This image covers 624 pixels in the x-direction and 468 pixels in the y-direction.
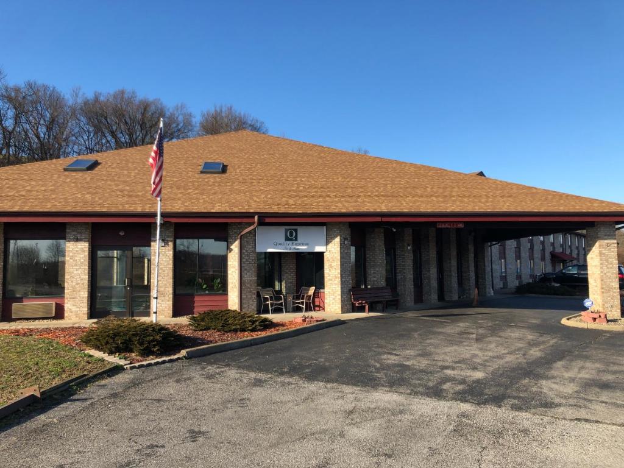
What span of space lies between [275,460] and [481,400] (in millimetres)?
3528

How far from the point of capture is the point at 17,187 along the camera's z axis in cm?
1525

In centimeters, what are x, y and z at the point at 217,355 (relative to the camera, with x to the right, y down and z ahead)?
(-205, 264, 935)

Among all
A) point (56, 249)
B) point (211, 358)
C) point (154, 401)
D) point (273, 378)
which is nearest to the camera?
point (154, 401)

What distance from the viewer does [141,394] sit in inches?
265

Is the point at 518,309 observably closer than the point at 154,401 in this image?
No

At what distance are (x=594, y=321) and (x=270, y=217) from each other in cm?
1096

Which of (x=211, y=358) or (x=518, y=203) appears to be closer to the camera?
(x=211, y=358)

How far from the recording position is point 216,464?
4473 millimetres

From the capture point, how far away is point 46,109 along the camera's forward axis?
4159 cm

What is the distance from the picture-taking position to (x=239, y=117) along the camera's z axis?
51.4 metres

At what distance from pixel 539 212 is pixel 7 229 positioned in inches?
719

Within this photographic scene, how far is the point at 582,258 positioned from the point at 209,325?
5692 centimetres

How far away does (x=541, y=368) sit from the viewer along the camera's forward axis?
8438 mm

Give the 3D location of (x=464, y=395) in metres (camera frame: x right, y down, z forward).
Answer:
(2.37, 2.52, 6.69)

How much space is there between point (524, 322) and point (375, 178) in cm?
823

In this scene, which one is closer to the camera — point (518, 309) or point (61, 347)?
point (61, 347)

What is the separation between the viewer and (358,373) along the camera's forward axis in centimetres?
798

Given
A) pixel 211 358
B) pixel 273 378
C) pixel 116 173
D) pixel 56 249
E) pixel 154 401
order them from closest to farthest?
pixel 154 401 → pixel 273 378 → pixel 211 358 → pixel 56 249 → pixel 116 173

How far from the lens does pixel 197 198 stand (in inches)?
598

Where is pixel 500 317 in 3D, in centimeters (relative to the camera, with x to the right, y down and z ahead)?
(678, 299, 1546)

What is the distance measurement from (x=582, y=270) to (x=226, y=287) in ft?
82.0

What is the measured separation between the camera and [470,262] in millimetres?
22906
